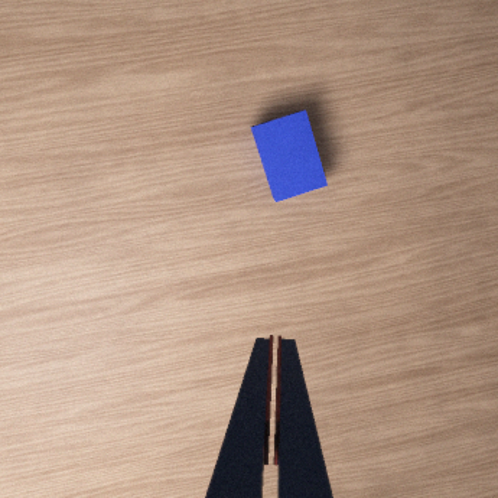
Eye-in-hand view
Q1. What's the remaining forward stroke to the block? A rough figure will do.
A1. ~23 cm.

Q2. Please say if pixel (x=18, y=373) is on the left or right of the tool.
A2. Left.

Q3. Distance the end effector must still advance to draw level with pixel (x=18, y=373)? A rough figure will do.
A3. ~19 cm.

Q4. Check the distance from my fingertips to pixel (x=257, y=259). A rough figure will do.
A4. ~25 cm.

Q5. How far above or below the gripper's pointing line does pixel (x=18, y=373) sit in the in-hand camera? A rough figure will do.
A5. Down by 18 cm.

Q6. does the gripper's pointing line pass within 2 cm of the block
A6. Nope.

